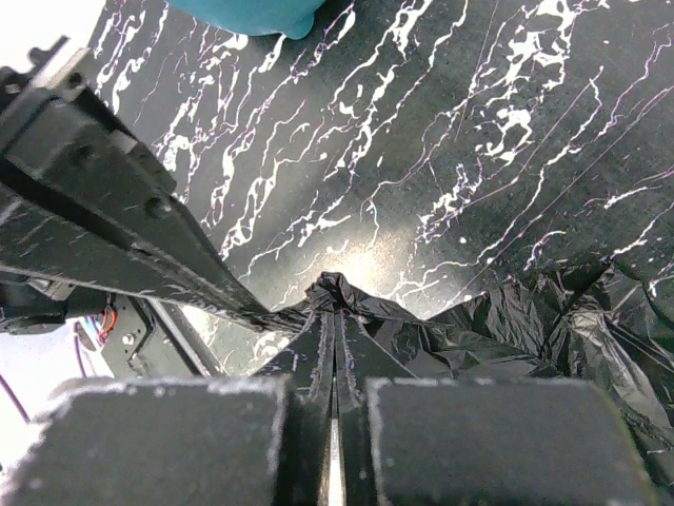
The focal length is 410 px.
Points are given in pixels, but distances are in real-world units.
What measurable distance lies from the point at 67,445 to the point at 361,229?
0.357m

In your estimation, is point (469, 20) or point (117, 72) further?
point (117, 72)

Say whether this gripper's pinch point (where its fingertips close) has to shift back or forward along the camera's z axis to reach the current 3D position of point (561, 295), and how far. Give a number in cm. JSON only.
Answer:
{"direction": "forward", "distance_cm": 15.7}

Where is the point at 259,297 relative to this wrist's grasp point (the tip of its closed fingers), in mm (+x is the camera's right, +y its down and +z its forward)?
(-86, 24, 294)

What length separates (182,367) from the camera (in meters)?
0.500

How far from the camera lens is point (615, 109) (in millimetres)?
288

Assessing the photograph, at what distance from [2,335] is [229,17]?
685 mm

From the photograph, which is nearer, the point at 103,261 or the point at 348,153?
the point at 103,261

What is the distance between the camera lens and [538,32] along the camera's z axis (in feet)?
1.012

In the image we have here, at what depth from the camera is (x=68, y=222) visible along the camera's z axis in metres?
0.129

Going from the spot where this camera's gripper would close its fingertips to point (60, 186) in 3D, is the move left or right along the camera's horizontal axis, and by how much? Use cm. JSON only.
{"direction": "left", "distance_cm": 8.0}

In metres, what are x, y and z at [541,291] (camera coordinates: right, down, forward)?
(0.153, 0.026, 0.312)

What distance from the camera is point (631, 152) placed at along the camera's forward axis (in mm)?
285

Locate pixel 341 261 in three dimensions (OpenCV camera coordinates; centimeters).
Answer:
(0.1, 0.4, 39.5)

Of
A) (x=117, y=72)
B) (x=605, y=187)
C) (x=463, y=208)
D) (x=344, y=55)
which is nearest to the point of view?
(x=605, y=187)

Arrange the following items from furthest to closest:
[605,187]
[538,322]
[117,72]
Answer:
[117,72] > [538,322] > [605,187]

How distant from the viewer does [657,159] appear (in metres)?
0.278

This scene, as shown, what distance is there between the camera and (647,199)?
11.09 inches

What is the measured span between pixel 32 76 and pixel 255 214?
1.056 ft

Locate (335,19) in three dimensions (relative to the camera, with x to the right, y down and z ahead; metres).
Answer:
(-0.005, -0.225, 0.388)

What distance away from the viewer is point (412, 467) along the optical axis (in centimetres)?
3.5

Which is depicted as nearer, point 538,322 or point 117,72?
point 538,322

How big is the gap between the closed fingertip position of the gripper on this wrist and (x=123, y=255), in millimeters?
78

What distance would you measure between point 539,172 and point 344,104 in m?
0.183

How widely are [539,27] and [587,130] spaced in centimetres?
8.7

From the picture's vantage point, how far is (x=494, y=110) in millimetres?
326

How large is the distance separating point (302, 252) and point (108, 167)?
0.952ft
